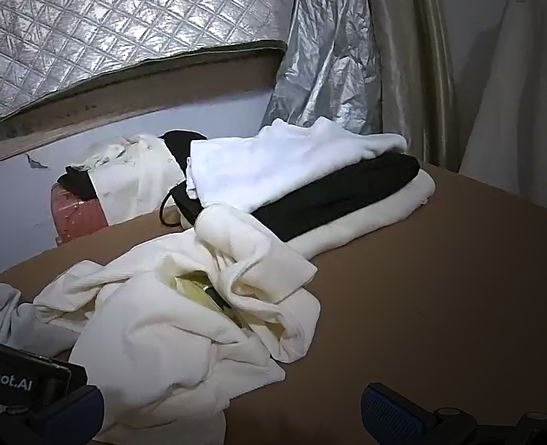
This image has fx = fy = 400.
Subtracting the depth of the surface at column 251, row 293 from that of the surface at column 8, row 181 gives 64 cm.
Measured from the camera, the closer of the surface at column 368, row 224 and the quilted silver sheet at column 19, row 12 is the surface at column 368, row 224.
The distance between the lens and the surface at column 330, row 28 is 137 cm.
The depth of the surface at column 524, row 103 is 87 cm.
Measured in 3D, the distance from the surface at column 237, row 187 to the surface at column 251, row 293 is 20 cm.
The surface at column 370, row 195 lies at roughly 64 cm from the camera.
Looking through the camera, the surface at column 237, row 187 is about 60 cm away.
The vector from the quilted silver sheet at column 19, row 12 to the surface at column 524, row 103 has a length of 141 cm.
